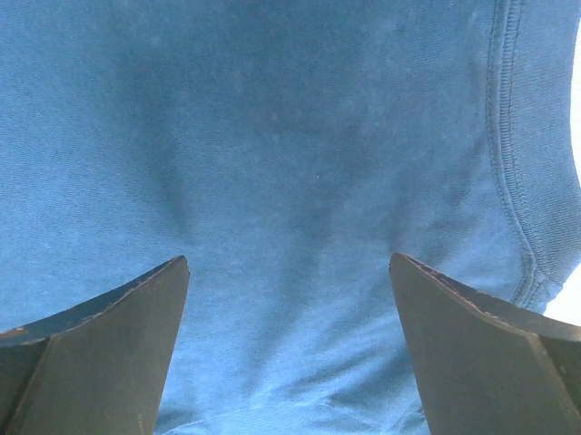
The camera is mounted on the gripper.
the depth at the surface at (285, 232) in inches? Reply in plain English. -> 6.2 inches.
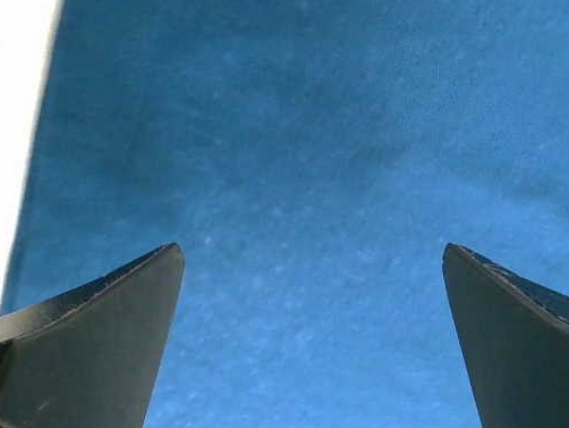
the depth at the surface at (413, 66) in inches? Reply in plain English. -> 6.0 inches.
